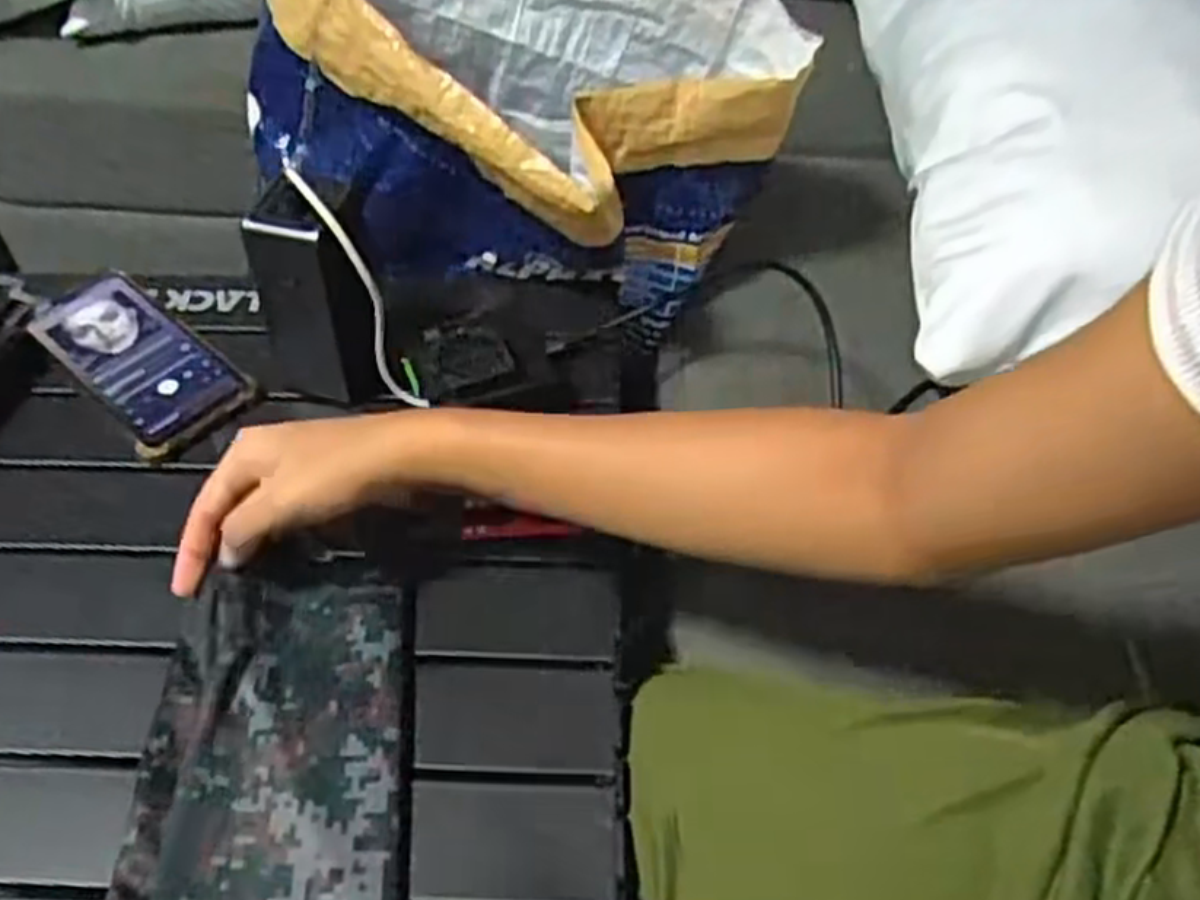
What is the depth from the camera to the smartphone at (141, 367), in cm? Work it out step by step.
Opposite edges: (78, 289), (209, 434)
True span across the line of sight ≈ 12.2 cm
Apparent span = sqrt((209 - 78)^2 + (434 - 289)^2) = 195 px
Focal length ≈ 1070 px
Distance from the camera = focal length * true span / apparent span = 1070 * 12.2 / 195 = 66.9 cm
